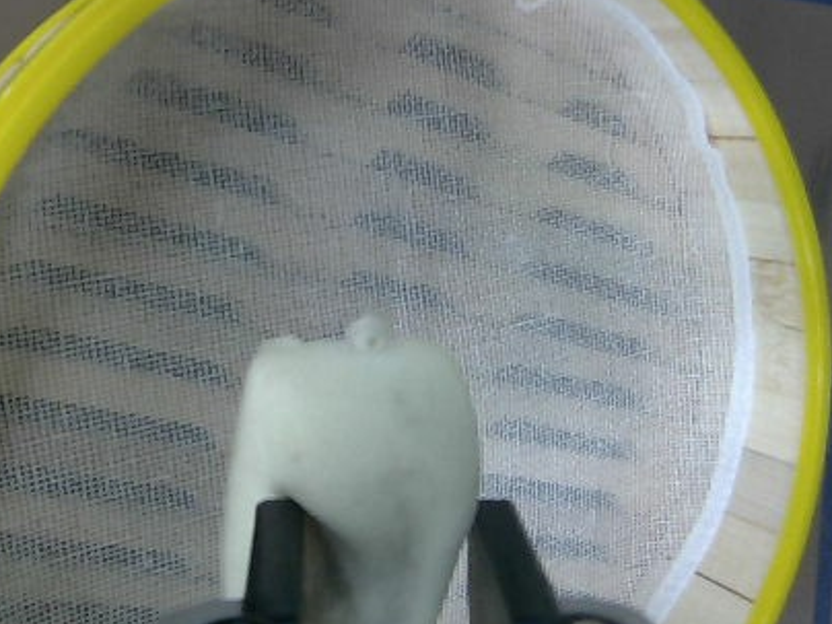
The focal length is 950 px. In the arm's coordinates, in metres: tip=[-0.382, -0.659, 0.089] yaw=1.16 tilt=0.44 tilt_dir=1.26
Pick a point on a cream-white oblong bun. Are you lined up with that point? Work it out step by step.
Cream-white oblong bun: at (355, 425)
Where the gripper would land: (386, 559)
Gap right in the image ≈ -0.007 m
Gap up in the image ≈ 0.024 m
Image right, in the arm's axes = (cos(yaw), sin(yaw)) = (cos(1.16), sin(1.16)) = (0.399, 0.917)
Image up, in the arm's axes = (-sin(yaw), cos(yaw)) = (-0.917, 0.399)
Move = gap right · image right + gap up · image up = -0.007 · (0.399, 0.917) + 0.024 · (-0.917, 0.399) = (-0.025, 0.003) m
Target = tip + move = (-0.382, -0.659) + (-0.025, 0.003) = (-0.407, -0.656) m
Distance to move = √((-0.025)² + 0.003²) = 0.025 m
Lined up (within 0.02 m)? 0.025 ≥ 0.02, so no
